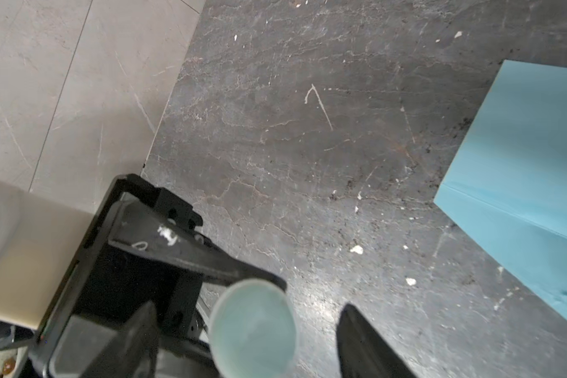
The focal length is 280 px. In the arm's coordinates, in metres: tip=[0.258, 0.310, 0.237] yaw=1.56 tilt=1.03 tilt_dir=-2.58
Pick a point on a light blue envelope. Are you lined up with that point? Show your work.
Light blue envelope: at (555, 185)
Going straight down, the gripper lands at: (245, 316)
Error right in the image: about 0.105 m
Error up in the image: about 0.063 m
Image right, in the arm's axes = (cos(yaw), sin(yaw)) = (cos(1.56), sin(1.56)) = (0.011, 1.000)
Image up, in the arm's axes = (-sin(yaw), cos(yaw)) = (-1.000, 0.011)
Move = error right * image right + error up * image up = 0.105 * (0.011, 1.000) + 0.063 * (-1.000, 0.011) = (-0.062, 0.106) m
Target = tip + move = (0.258, 0.310) + (-0.062, 0.106) = (0.196, 0.416) m
Distance to move = sqrt((-0.062)^2 + 0.106^2) = 0.123 m
Lined up (within 0.02 m)? 0.123 >= 0.02, so no
